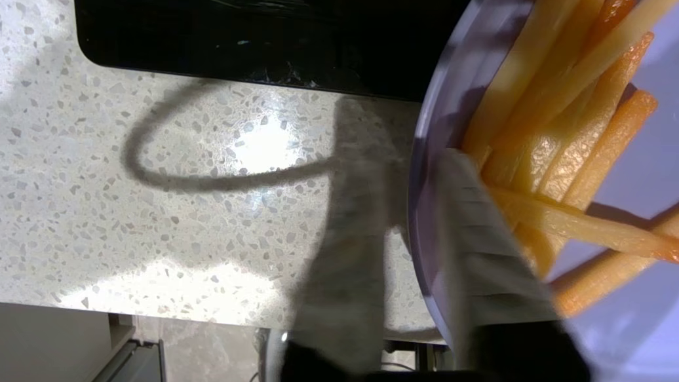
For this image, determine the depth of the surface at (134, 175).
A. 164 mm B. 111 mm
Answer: A
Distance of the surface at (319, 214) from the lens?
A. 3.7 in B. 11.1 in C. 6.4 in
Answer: C
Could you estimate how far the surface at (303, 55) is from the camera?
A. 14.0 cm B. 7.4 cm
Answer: A
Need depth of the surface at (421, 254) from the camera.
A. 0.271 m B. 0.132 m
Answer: B
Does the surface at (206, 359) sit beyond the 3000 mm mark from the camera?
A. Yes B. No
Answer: B
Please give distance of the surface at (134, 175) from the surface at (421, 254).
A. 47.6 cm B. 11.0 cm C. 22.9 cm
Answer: B
